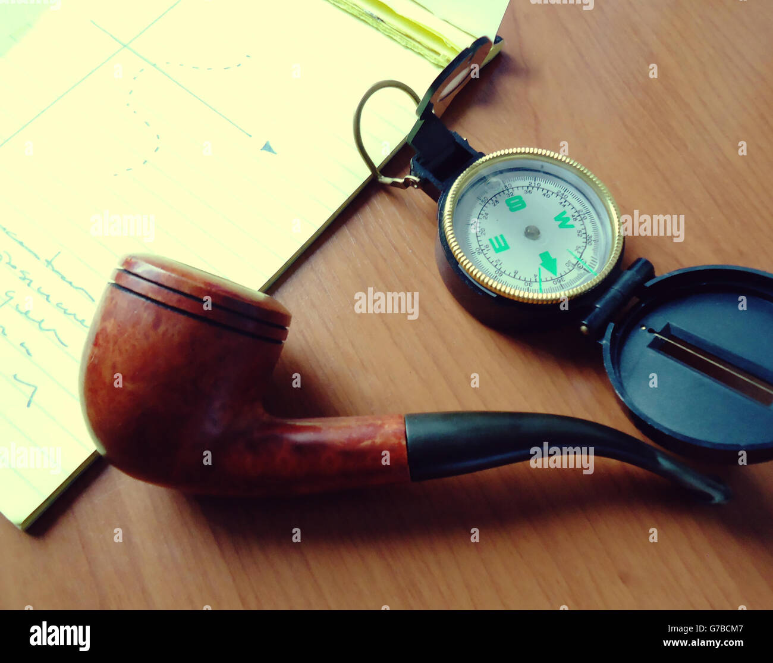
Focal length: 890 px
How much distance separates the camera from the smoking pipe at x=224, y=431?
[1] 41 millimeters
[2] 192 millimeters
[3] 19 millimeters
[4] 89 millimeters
2
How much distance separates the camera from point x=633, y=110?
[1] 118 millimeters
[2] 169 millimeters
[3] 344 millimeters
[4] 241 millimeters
4
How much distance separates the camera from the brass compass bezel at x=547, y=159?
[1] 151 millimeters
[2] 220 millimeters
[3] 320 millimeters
2
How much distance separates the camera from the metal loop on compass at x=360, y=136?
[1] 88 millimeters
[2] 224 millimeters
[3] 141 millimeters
2
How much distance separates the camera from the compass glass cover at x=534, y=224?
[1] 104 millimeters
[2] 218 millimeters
2
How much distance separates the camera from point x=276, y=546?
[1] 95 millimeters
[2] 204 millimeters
2
